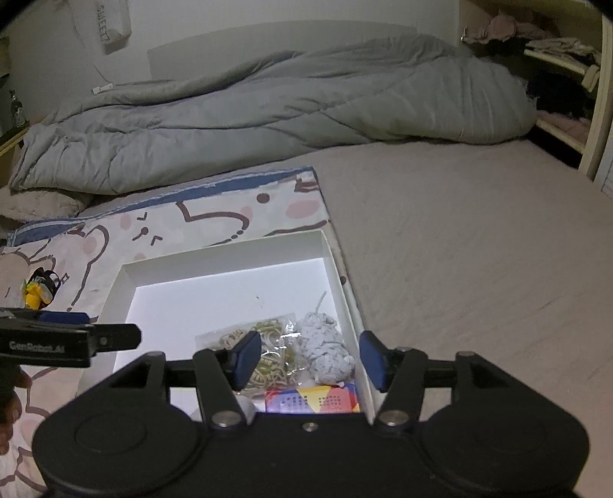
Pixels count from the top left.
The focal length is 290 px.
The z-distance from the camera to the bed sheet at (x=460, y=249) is 42.7 centimetres.
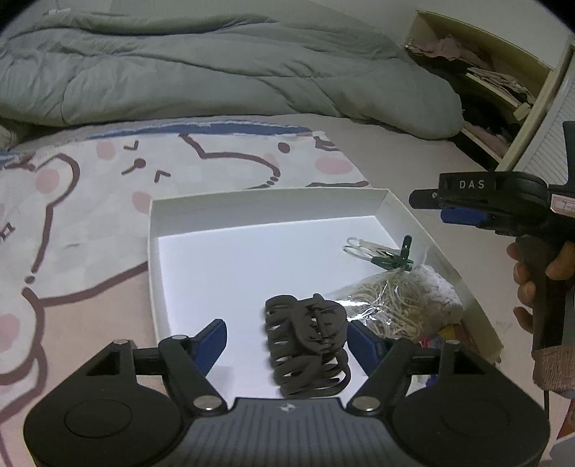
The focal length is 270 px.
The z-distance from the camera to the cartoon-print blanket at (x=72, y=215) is 25.0 centimetres.
